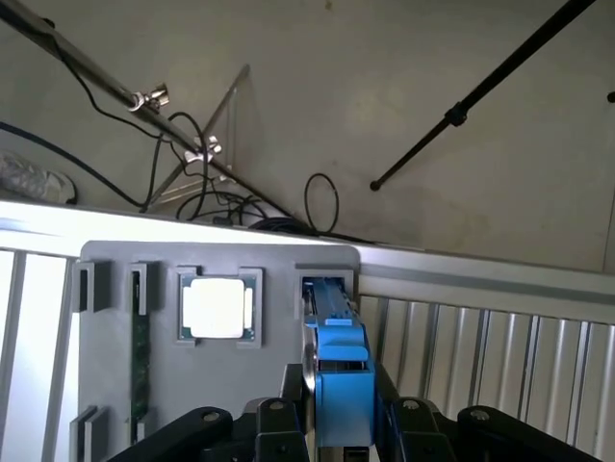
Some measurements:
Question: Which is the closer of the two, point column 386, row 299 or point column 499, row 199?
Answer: Point column 386, row 299

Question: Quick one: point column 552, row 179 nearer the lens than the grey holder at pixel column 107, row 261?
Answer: No

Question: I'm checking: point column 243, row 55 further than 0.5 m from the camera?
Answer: Yes

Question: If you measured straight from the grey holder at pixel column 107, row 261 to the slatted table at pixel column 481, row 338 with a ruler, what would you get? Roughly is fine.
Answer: 0.29 m

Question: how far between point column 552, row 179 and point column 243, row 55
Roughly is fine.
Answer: 1.02 m

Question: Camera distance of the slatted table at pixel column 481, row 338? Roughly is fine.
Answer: 0.29 m

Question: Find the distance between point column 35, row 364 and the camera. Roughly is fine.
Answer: 0.29 m

